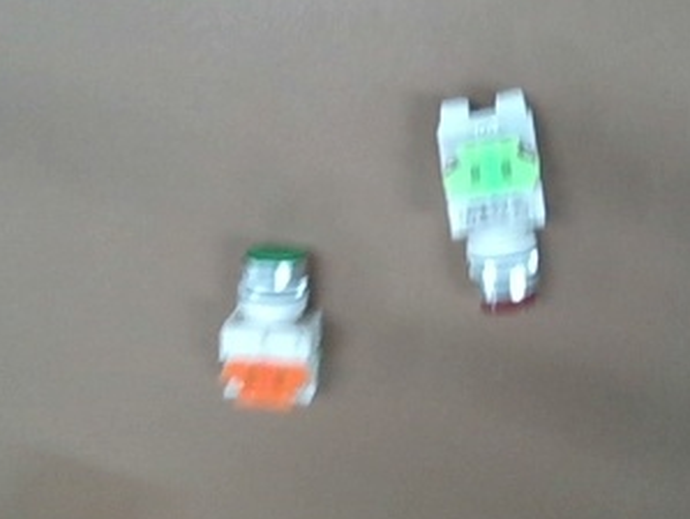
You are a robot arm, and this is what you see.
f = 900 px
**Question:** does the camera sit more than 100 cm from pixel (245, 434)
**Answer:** No.

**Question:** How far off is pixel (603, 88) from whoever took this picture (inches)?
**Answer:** About 14.0 in.

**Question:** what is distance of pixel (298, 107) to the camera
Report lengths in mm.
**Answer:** About 373 mm.

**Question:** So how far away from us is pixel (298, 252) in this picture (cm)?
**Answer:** About 38.3 cm.

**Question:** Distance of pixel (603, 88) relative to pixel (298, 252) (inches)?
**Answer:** About 5.6 in.

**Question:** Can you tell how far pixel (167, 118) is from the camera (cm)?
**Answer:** About 38.1 cm.

